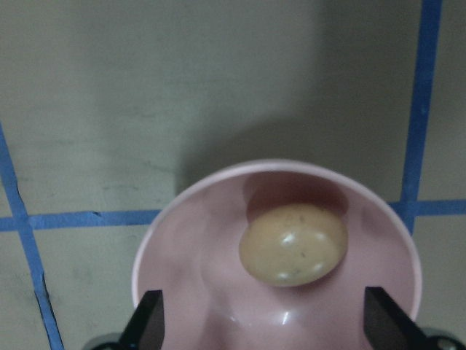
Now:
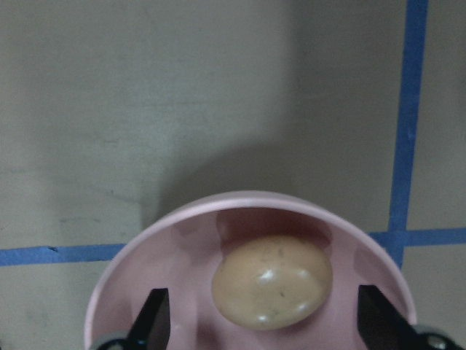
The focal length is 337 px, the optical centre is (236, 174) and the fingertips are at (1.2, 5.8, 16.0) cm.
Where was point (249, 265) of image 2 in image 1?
[273, 230]
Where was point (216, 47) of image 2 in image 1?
[244, 28]
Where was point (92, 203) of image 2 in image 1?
[132, 173]
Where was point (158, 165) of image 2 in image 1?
[190, 138]
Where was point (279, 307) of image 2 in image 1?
[300, 266]
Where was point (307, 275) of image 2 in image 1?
[325, 239]
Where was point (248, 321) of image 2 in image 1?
[272, 278]
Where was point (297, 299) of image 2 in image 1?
[316, 259]
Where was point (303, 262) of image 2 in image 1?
[322, 227]
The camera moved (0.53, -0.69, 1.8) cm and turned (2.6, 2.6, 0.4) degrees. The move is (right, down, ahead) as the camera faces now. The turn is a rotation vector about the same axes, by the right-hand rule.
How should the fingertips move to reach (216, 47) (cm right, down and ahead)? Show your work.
In image 1: (244, 28)
Lens distortion: small
With the camera's turn undone = (244, 28) rotated by (-2.6, -2.6, -0.4) degrees = (228, 46)
Disparity in x = 228 - 216 = 12 px
Pixels from centre = 228 - 236 = -8 px
Depth = (focal length × move right - pixels from centre × move ahead) / disparity = (337 × 0.53 - (-8) × 1.8) / 12 = (178.61 - (-14.4)) / 12 = 193.01 / 12 = 16.1 cm
Right of the camera = (x - centre x) × depth / focal length = (216 - 236) × 16.1 / 337 = -1.0 cm
Down from the camera = (y - centre y) × depth / focal length = (47 - 174) × 16.1 / 337 = -6.1 cm
Offset = (right, down, depth) - fingertips = (-1.0, -6.1, 16.1) - (1.2, 5.8, 16.0) = (-2.2, -11.9, 0.1) cm
Between the fingers? no
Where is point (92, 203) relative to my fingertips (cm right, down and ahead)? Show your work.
In image 1: (132, 173)
Lens distortion: small
With the camera's turn undone = (132, 173) rotated by (-2.6, -2.6, -0.4) degrees = (115, 189)
Disparity in x = 115 - 92 = 23 px
Pixels from centre = 115 - 236 = -121 px
Depth = (focal length × move right - pixels from centre × move ahead) / disparity = (337 × 0.53 - (-121) × 1.8) / 23 = (178.61 - (-217.8)) / 23 = 396.41 / 23 = 17.2 cm
Right of the camera = (x - centre x) × depth / focal length = (92 - 236) × 17.2 / 337 = -7.3 cm
Down from the camera = (y - centre y) × depth / focal length = (203 - 174) × 17.2 / 337 = 1.5 cm
Offset = (right, down, depth) - fingertips = (-7.3, 1.5, 17.2) - (1.2, 5.8, 16.0) = (-8.5, -4.3, 1.2) cm
Between the fingers? no
